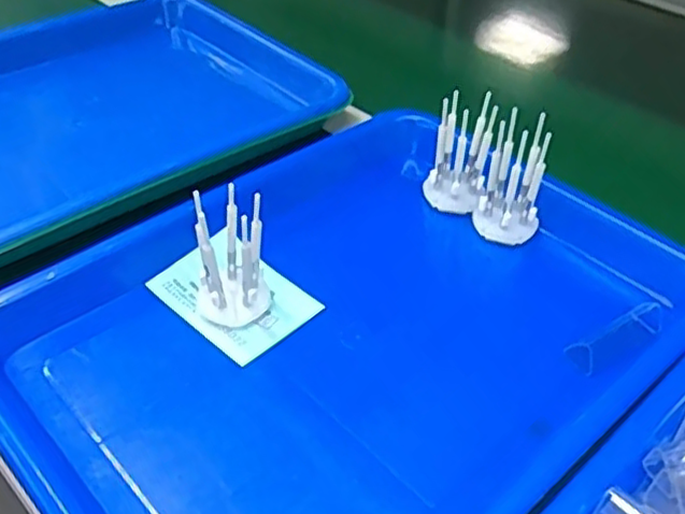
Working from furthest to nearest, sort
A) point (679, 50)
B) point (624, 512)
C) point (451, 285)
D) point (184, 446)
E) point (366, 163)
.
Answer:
point (679, 50), point (366, 163), point (451, 285), point (184, 446), point (624, 512)

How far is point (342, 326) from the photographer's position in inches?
15.11

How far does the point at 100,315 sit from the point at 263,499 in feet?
0.47

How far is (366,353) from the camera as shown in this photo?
373 mm

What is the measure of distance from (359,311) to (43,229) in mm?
181

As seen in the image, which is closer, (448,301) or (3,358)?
(3,358)

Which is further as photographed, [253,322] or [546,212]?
[546,212]

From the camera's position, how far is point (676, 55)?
1.91 metres

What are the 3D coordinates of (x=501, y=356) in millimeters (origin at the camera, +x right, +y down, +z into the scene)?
(86, 54, 385)

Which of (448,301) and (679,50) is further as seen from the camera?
(679,50)

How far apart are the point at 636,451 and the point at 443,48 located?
1.55m

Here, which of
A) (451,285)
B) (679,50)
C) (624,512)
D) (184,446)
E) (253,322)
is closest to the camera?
(624,512)

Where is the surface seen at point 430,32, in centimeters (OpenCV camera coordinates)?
(21.8, -55.3, 176.0)

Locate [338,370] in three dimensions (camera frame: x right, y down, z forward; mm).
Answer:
(-2, 58, 363)

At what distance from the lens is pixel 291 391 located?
352 mm

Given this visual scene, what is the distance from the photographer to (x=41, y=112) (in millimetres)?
610

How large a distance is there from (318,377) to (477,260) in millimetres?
136

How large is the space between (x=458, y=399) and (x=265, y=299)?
0.380ft

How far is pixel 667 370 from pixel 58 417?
0.934ft

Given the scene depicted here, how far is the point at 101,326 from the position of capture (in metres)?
0.38

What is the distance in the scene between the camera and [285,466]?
32.1cm

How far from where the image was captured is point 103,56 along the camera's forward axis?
24.46 inches

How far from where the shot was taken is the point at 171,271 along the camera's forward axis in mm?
404
